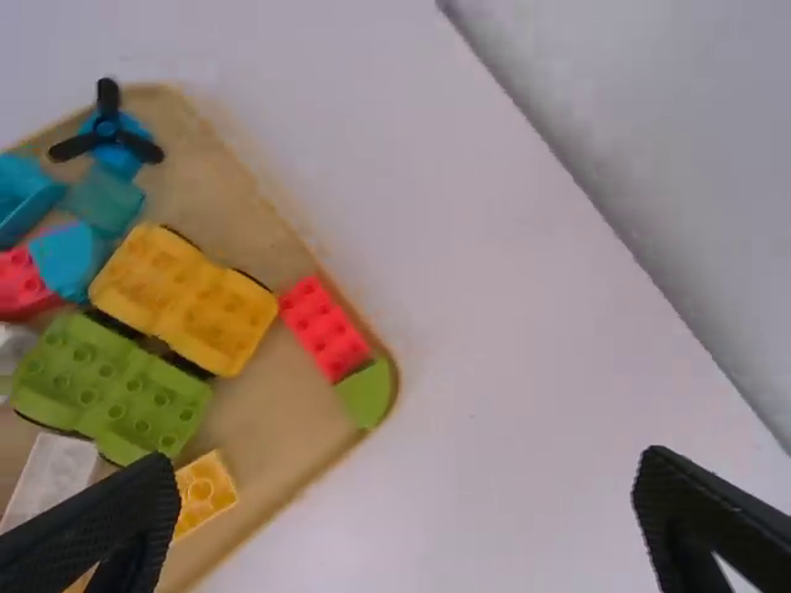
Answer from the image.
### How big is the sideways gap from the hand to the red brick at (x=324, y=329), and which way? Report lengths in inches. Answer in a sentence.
Taken left-right from the claw, the red brick at (x=324, y=329) is located 2.0 in left.

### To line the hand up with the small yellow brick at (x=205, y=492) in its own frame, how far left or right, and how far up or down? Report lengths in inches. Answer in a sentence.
Aligning the claw with the small yellow brick at (x=205, y=492) in the gripper's own frame takes 4.4 in left and 5.5 in down.

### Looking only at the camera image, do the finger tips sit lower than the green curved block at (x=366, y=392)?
Yes.

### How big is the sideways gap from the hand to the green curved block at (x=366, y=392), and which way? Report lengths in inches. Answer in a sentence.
Taken left-right from the claw, the green curved block at (x=366, y=392) is located 0.9 in left.

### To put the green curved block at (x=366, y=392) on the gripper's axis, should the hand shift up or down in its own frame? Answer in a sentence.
To aim directly at the green curved block at (x=366, y=392), the end effector must shift, in its own frame, down.

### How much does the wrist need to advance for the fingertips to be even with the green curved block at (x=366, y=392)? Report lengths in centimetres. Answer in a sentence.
Depth-wise, along the approach, the green curved block at (x=366, y=392) lies in front of the fingers by 16.3 cm.

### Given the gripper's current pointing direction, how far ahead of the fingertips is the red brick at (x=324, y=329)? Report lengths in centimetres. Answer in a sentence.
Along the tool axis, the red brick at (x=324, y=329) sits beyond the tool tip by 19.6 cm.

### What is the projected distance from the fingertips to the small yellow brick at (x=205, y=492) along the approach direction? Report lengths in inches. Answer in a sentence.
For the fingertips to be even with the small yellow brick at (x=205, y=492), the arm must advance 4.8 in.

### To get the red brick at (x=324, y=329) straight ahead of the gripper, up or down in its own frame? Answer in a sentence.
In the gripper's frame, the vertical direction toward the red brick at (x=324, y=329) is down.

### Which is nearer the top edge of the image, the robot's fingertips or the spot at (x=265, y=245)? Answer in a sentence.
The spot at (x=265, y=245) is nearer the top of the image than the robot's fingertips.

